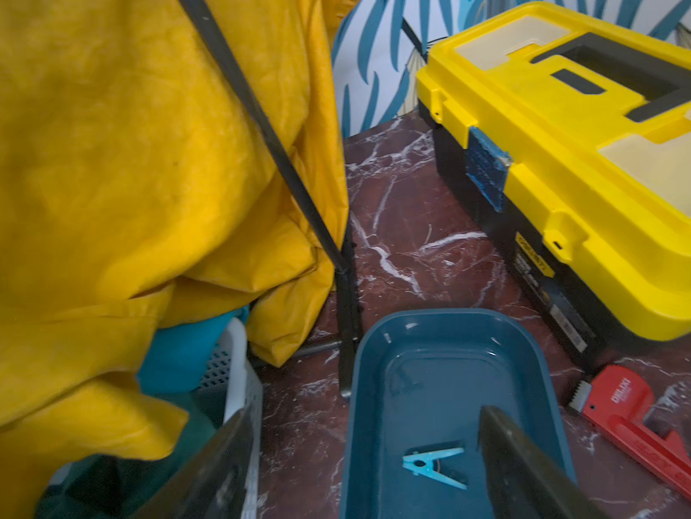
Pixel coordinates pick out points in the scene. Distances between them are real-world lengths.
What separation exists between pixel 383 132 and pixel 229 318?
0.458 meters

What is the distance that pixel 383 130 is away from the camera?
1.947 ft

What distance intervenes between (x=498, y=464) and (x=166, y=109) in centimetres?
24.5

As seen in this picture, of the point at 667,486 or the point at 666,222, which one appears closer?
the point at 666,222

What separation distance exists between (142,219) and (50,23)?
0.096 meters

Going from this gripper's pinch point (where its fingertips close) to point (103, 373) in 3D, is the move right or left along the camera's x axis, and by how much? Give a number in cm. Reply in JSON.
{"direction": "left", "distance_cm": 13.5}

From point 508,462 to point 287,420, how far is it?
31.3 cm

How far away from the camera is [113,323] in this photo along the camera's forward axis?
168 millimetres

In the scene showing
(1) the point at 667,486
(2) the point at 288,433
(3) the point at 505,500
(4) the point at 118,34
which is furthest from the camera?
(2) the point at 288,433

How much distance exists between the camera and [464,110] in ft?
0.954

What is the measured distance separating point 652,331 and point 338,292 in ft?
0.978

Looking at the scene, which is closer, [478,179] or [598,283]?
[598,283]

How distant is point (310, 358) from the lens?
37.4 cm

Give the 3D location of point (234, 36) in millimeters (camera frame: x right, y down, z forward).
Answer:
(-83, -157, 224)

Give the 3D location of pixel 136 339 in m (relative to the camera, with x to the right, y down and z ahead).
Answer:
(-0.121, 0.043, 0.179)

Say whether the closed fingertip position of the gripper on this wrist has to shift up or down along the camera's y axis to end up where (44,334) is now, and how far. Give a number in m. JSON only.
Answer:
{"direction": "up", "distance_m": 0.018}

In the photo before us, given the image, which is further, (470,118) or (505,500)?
(470,118)

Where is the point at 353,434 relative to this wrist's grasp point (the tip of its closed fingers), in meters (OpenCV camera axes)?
(0.000, 0.090, 0.155)

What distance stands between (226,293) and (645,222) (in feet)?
1.063

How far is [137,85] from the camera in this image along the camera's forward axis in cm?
18.3

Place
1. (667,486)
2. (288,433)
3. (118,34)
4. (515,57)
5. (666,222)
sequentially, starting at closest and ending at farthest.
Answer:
(666,222) → (118,34) → (667,486) → (515,57) → (288,433)

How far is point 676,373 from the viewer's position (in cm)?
24.5

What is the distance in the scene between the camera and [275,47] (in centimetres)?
25.4

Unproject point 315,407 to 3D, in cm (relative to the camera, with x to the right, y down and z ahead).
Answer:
(-3.3, 15.8, 33.9)

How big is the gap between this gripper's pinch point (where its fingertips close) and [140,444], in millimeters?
154

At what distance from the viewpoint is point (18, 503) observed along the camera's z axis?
0.161 m

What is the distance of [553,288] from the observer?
0.843ft
